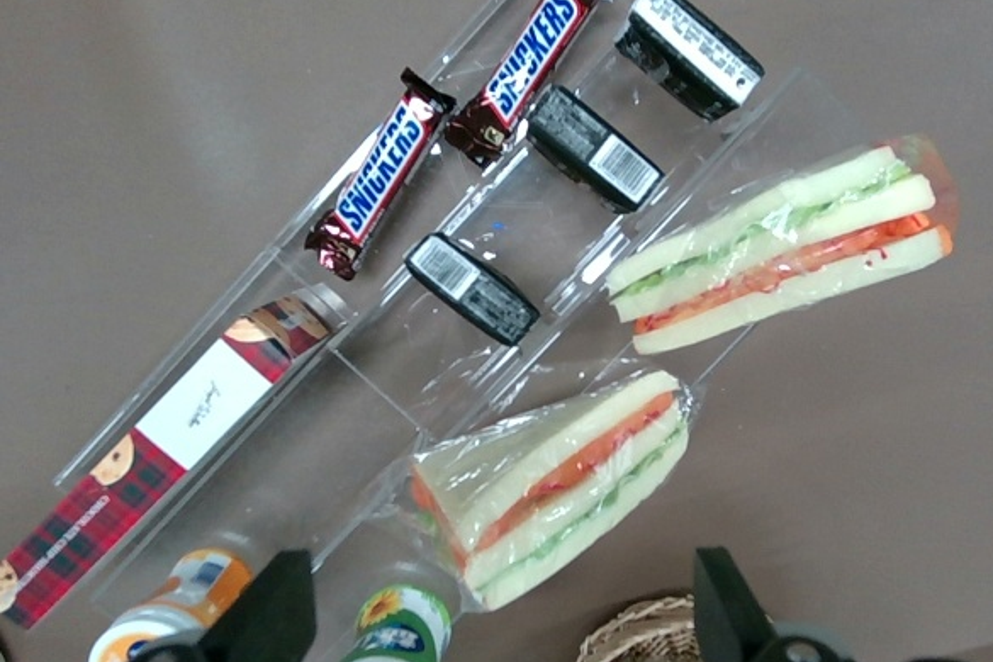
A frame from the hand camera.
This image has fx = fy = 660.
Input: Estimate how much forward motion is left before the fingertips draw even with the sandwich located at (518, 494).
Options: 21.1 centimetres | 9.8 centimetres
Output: 9.8 centimetres
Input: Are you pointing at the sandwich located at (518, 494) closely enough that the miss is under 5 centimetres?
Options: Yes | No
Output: Yes
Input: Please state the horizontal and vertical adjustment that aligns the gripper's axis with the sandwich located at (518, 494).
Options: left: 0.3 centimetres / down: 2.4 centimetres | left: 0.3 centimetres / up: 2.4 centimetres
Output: left: 0.3 centimetres / down: 2.4 centimetres
